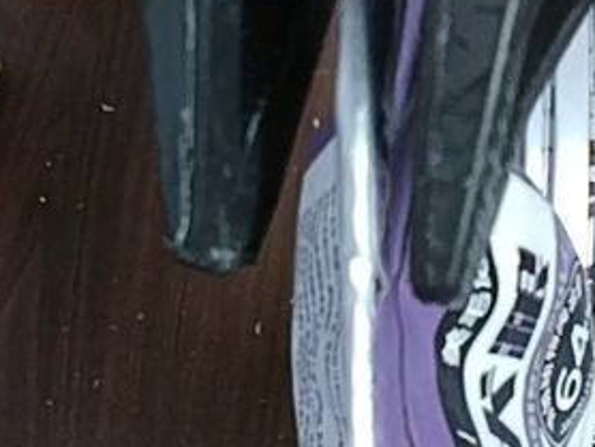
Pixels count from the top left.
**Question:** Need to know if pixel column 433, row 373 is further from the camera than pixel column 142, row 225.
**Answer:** No

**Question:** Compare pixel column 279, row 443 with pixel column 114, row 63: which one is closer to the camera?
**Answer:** It's pixel column 279, row 443.

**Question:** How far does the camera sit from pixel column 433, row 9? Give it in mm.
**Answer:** Its depth is about 73 millimetres.

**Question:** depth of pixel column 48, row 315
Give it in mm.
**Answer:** 390 millimetres from the camera.

